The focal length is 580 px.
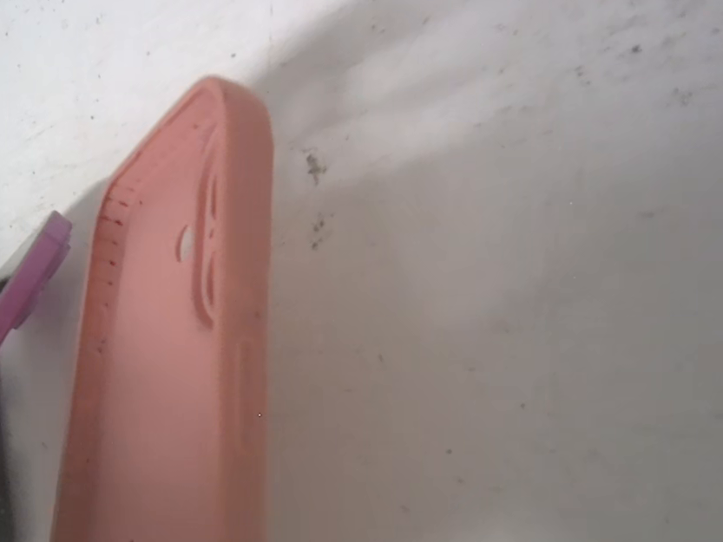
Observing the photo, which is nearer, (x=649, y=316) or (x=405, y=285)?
(x=649, y=316)

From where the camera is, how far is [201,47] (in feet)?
0.608

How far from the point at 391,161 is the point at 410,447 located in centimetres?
6.6

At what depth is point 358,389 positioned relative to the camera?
0.504ft

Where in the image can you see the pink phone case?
(158,432)

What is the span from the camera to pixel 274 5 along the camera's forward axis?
17.5 cm

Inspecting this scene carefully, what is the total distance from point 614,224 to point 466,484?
60 millimetres

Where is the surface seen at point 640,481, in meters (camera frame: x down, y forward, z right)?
(0.040, 0.127, 0.054)

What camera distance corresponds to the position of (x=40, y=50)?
22.1cm

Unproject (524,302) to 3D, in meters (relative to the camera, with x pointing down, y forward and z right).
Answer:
(0.007, 0.140, 0.034)

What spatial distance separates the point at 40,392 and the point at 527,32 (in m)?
0.195

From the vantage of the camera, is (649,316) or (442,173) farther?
(442,173)

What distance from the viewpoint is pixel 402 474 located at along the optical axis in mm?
146

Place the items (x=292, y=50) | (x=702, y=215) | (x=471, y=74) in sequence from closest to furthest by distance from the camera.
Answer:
(x=702, y=215)
(x=471, y=74)
(x=292, y=50)

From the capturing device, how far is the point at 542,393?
0.136 metres

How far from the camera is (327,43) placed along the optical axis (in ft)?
0.547

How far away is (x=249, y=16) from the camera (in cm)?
17.8

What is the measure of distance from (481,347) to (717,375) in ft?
0.138
